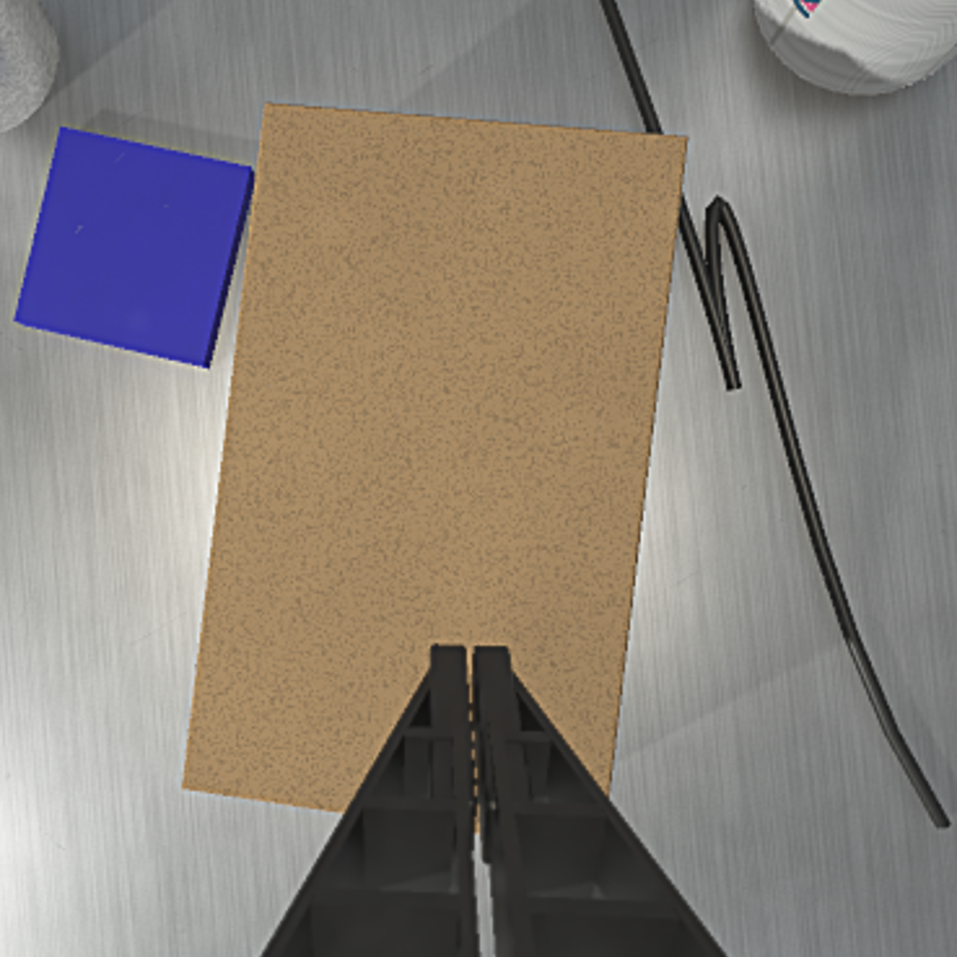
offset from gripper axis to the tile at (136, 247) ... Left: 10.0cm, then up: 5.2cm.
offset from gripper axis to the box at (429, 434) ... Left: 0.7cm, then up: 1.4cm.
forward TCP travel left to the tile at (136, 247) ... 14.0cm.
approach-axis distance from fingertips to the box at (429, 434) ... 7.5cm.
